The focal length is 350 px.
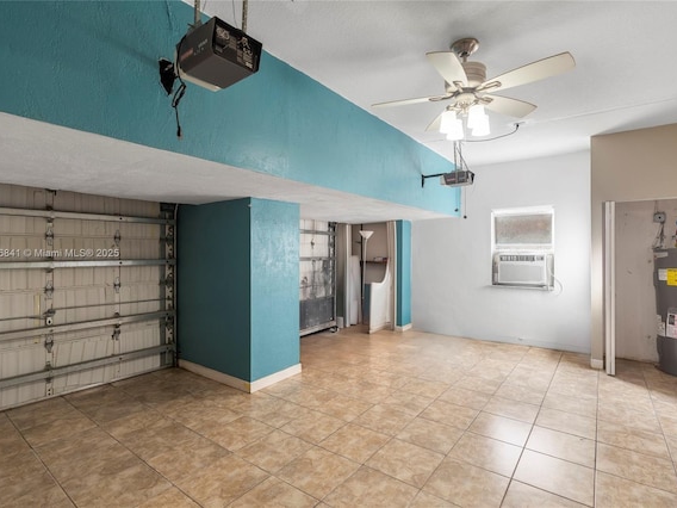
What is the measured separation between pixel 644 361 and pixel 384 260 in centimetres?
420

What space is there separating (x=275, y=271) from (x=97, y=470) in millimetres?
2188

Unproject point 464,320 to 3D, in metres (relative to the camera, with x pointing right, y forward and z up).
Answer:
(2.18, 5.96, -1.14)

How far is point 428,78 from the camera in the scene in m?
2.91

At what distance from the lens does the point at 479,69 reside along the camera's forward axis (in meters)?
2.39

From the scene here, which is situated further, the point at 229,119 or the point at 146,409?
the point at 146,409

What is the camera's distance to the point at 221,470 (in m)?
2.37

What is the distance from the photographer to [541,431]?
2812 millimetres

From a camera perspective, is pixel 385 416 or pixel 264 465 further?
pixel 385 416

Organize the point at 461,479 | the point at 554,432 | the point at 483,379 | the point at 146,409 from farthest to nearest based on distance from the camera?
the point at 483,379 > the point at 146,409 > the point at 554,432 > the point at 461,479

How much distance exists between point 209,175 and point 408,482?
258cm

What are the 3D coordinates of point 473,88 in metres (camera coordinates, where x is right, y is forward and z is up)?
(0.94, 2.39, 1.15)

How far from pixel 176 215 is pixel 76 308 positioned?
149cm

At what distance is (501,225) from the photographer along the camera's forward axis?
5735 mm

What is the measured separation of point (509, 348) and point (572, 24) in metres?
4.33

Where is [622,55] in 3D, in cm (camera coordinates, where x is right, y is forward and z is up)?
(214, 256, 149)

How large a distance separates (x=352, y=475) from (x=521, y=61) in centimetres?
323

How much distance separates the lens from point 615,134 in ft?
13.5

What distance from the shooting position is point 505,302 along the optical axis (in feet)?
18.2

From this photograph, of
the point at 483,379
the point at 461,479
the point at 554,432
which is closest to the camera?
the point at 461,479

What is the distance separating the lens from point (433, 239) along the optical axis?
6360 millimetres

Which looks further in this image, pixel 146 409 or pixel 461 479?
pixel 146 409

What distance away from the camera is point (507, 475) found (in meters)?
2.26
